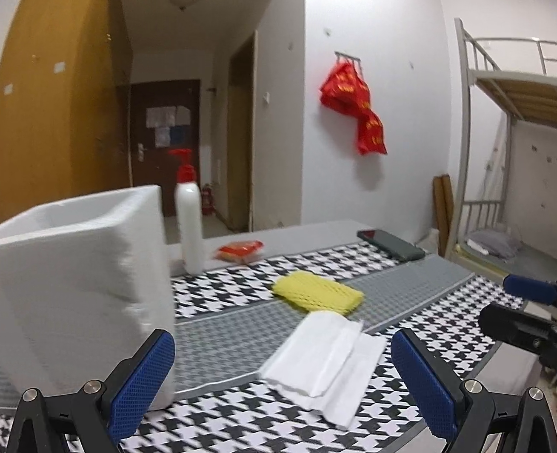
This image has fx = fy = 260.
Roughly how far is the point at <184, 169> from the point at <232, 84> in the actual scene? Straight line: 2649 mm.
quick q: the point at <184, 169> farther from cam than the point at <180, 302>? yes
Is it more than 3000 mm from the camera to the point at <370, 135>? no
What depth would a depth sensor at the camera report for the point at <224, 377>? About 209 mm.
